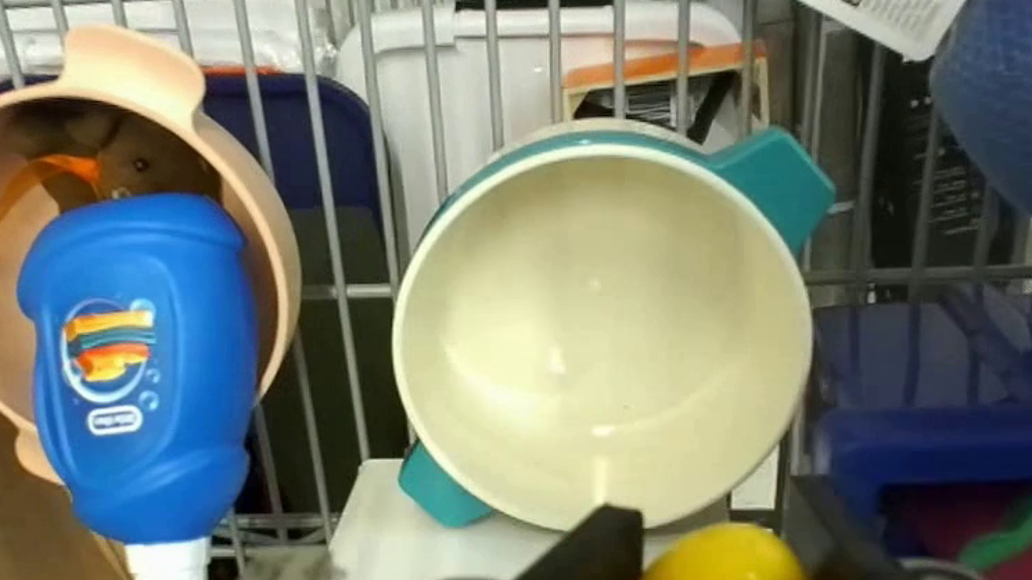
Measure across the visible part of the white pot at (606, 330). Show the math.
Actual span ≈ 12.4 cm
Opposite edges: (394, 308), (811, 347)
Span in pixels = √((811 − 394)² + (347 − 308)²) = 419 px
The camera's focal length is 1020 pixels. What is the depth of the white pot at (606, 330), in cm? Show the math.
Depth = focal length × actual span ÷ span in pixels = 1020 × 12.4 ÷ 419 = 30.2 cm
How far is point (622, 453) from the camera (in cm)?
34.4
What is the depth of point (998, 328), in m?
0.305
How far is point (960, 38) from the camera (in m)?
0.275
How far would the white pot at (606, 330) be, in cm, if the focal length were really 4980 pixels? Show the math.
Depth = focal length × actual span ÷ span in pixels = 4980 × 12.4 ÷ 419 = 147.4 cm
